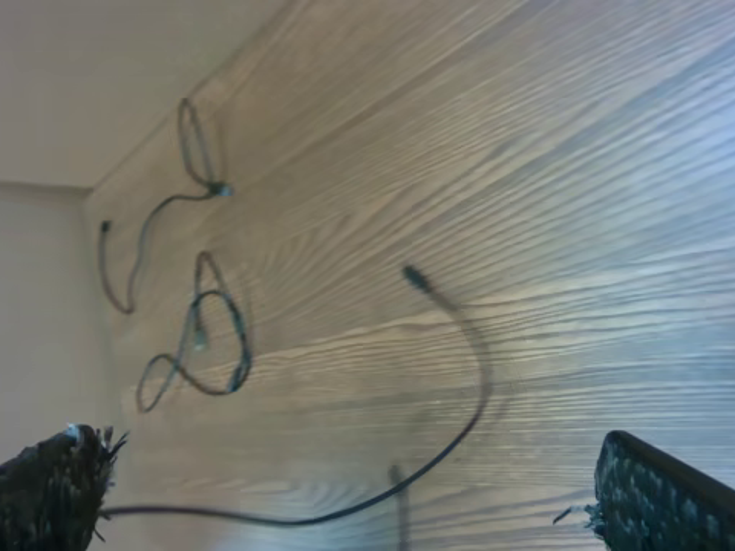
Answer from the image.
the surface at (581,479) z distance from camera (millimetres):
391
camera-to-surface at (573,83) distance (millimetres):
372
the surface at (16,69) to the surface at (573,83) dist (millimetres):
604
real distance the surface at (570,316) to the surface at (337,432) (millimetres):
294
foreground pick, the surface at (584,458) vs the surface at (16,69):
surface at (584,458)
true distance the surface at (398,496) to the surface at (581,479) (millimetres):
192
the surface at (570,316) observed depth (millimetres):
387
